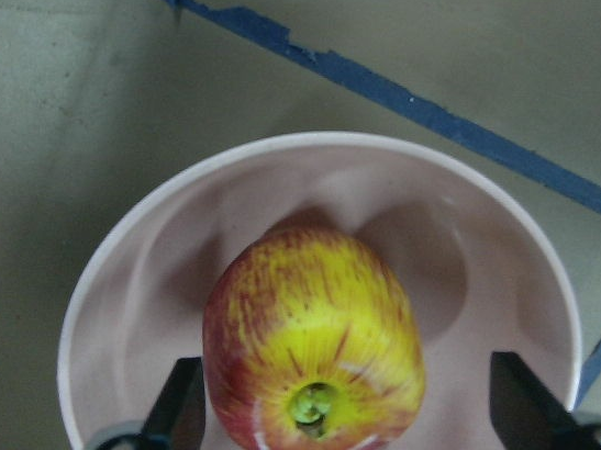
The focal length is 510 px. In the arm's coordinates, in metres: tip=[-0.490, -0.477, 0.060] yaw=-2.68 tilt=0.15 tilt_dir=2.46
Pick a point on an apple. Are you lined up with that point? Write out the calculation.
Apple: at (314, 359)
Spot straight below the gripper: (343, 370)
Offset right in the picture ≈ -0.011 m
Offset up in the picture ≈ 0.014 m
Picture right, in the arm's axes = (cos(yaw), sin(yaw)) = (cos(-2.68), sin(-2.68)) = (-0.895, -0.445)
Picture up, in the arm's axes = (-sin(yaw), cos(yaw)) = (0.445, -0.895)
Move = offset right × picture right + offset up × picture up = -0.011 × (-0.895, -0.445) + 0.014 × (0.445, -0.895) = (0.016, -0.008) m
New position = tip + move = (-0.490, -0.477) + (0.016, -0.008) = (-0.474, -0.485) m
Length of the move = √(0.016² + (-0.008)²) = 0.018 m
Lined up (within 0.02 m)? 0.018 < 0.02, so yes
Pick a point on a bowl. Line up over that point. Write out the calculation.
Bowl: at (480, 271)
Spot straight below the gripper: (343, 370)
Offset right in the picture ≈ 0.053 m
Offset up in the picture ≈ 0.021 m
Picture right, in the arm's axes = (cos(yaw), sin(yaw)) = (cos(-2.68), sin(-2.68)) = (-0.895, -0.445)
Picture up, in the arm's axes = (-sin(yaw), cos(yaw)) = (0.445, -0.895)
Move = offset right × picture right + offset up × picture up = 0.053 × (-0.895, -0.445) + 0.021 × (0.445, -0.895) = (-0.038, -0.042) m
New position = tip + move = (-0.490, -0.477) + (-0.038, -0.042) = (-0.528, -0.519) m
Length of the move = √((-0.038)² + (-0.042)²) = 0.057 m
Lined up before moving (within 0.02 m)? 0.057 ≥ 0.02, so no
